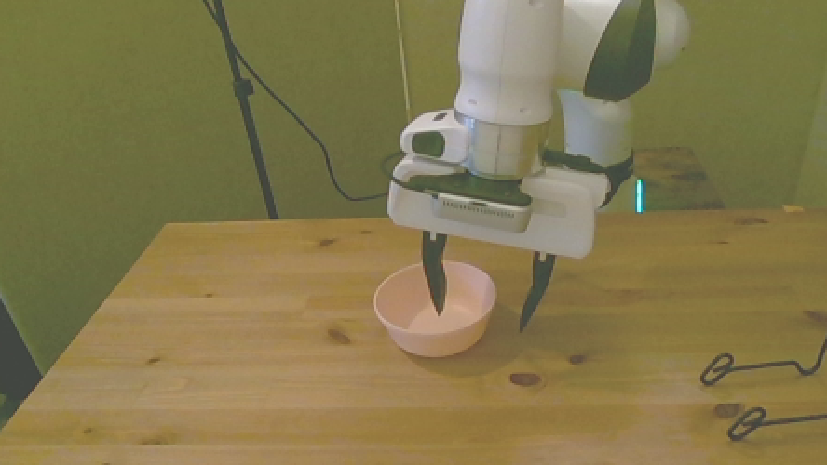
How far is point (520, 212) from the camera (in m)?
0.677
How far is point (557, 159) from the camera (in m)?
0.658
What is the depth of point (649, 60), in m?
0.662
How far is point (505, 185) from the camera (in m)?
0.656
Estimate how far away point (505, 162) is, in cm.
63.2
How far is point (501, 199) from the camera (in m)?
0.678
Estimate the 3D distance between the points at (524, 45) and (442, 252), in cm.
22.4
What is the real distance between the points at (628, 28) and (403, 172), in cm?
23.7
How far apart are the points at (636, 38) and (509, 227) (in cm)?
20.1
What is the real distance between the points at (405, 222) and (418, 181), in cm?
4.5
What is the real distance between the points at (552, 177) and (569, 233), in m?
0.055
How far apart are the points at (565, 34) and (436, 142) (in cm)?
15.0
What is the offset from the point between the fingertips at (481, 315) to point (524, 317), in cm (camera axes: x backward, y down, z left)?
2.4, 0.0, -4.3
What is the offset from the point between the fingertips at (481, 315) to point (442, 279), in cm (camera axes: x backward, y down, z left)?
2.2, -3.7, 3.9
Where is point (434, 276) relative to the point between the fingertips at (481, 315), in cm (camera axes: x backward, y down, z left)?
2.2, -4.0, 4.6
